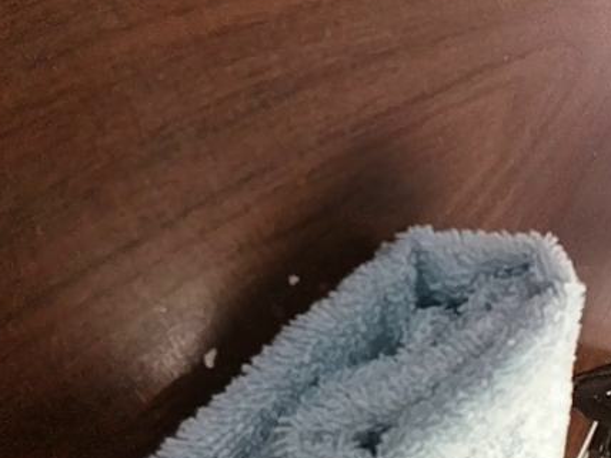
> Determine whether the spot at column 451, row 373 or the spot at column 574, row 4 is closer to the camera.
the spot at column 451, row 373
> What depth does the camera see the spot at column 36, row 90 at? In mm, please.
about 56 millimetres
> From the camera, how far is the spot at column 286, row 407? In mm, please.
about 80 millimetres
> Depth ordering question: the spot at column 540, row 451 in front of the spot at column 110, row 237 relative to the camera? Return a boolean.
false
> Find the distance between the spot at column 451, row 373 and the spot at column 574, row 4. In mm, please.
about 190 millimetres
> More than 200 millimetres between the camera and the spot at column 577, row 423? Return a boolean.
true
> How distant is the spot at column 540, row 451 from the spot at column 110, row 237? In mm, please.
about 114 millimetres
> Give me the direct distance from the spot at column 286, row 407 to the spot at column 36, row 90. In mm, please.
about 64 millimetres
